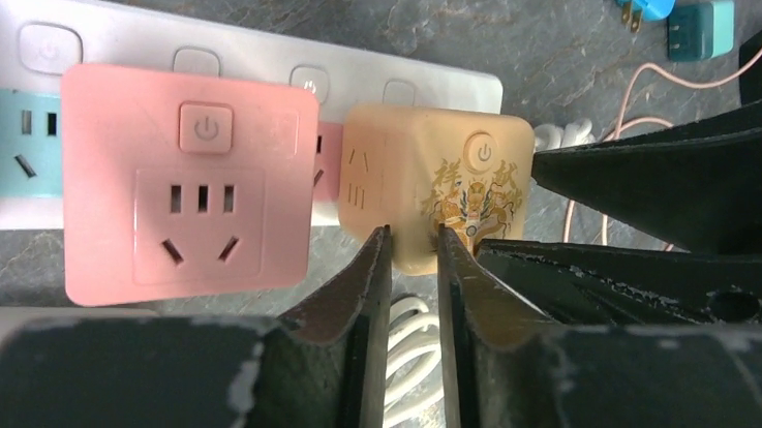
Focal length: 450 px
A curtain drawn across the picture starting from the right side would cover which first, the power strip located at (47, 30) or the beige cube plug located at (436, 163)? Answer: the beige cube plug
If this photo were mirrored left-to-right, would the beige cube plug then appear to the right of the power strip? Answer: no
